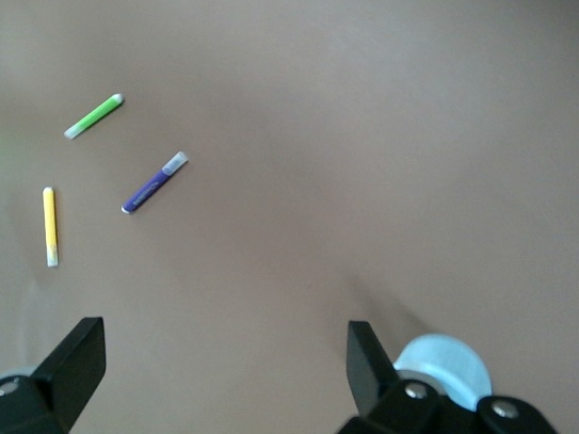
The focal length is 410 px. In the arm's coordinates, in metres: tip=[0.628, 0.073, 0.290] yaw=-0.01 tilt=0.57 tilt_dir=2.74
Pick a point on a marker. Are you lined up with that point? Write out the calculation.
Marker: at (180, 159)
Where the gripper would land: (392, 259)
Offset right in the image ≈ -0.272 m
Offset up in the image ≈ 0.124 m
Image right, in the arm's axes = (cos(yaw), sin(yaw)) = (cos(-0.01), sin(-0.01)) = (1.000, -0.010)
Image up, in the arm's axes = (-sin(yaw), cos(yaw)) = (0.010, 1.000)
Move = offset right × image right + offset up × image up = -0.272 × (1.000, -0.010) + 0.124 × (0.010, 1.000) = (-0.271, 0.127) m
Target = tip + move = (0.628, 0.073) + (-0.271, 0.127) = (0.357, 0.200) m
Length of the move = √((-0.271)² + 0.127²) = 0.299 m
Lined up (within 0.02 m)? 0.299 ≥ 0.02, so no
